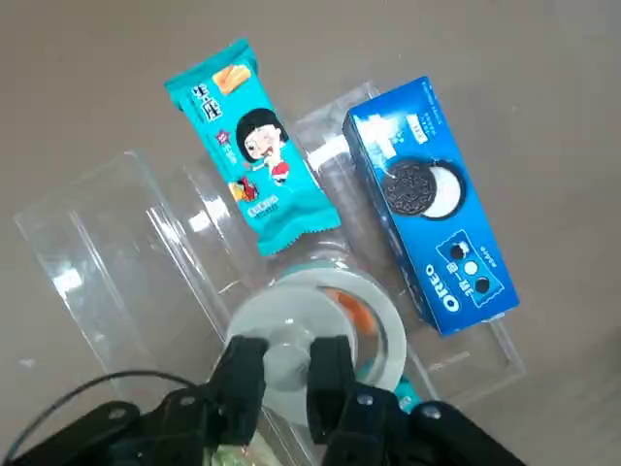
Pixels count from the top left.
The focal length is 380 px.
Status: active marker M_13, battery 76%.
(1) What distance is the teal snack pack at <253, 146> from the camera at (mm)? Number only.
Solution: 218
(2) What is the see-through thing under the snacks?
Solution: A clear plastic tray.
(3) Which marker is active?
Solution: The active marker is M_13.
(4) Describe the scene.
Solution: A black gripper is over a clear plastic tray on a plain brownish surface. A teal snack packet with a cartoon girl and a blue Oreo box lie on the tray. A white round object is between the gripper's fingers, with a white ring just behind it.
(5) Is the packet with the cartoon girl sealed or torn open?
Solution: It looks sealed.
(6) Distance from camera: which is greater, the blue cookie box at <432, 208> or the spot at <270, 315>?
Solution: blue cookie box
